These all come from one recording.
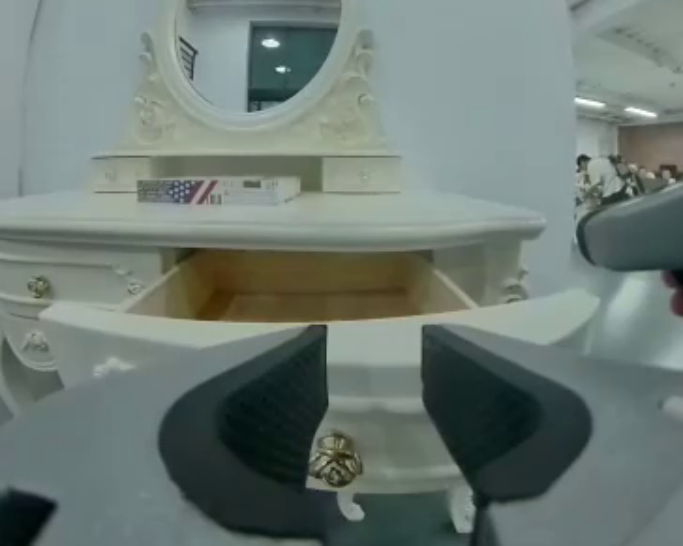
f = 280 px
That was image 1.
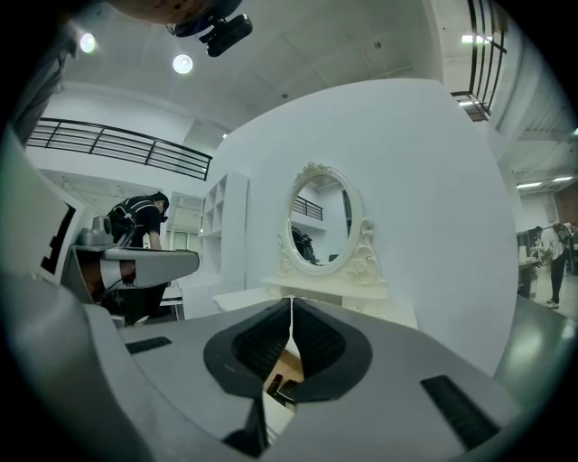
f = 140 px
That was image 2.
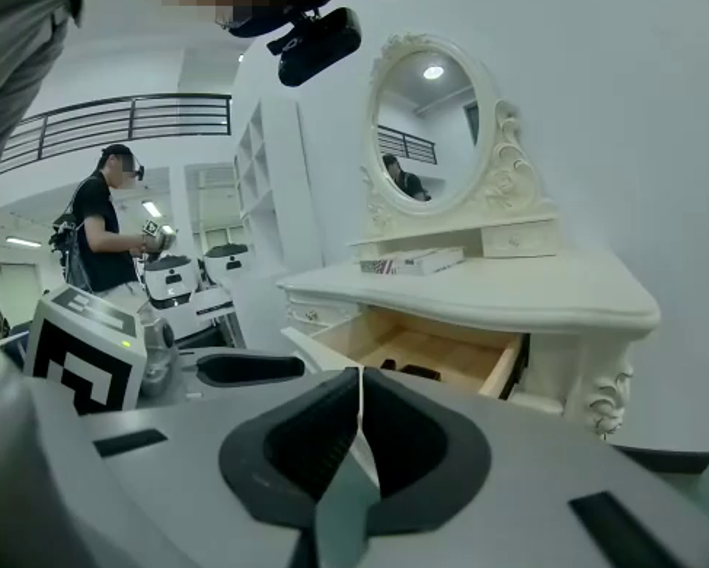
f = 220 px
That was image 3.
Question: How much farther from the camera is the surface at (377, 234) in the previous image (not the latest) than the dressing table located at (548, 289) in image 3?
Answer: 36.9 cm

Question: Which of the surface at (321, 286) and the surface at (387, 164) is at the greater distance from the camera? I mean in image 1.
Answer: The surface at (387, 164)

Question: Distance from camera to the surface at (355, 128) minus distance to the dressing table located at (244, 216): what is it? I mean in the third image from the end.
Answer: 29.9 cm

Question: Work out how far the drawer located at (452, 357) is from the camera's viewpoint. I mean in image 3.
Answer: 38.9 cm

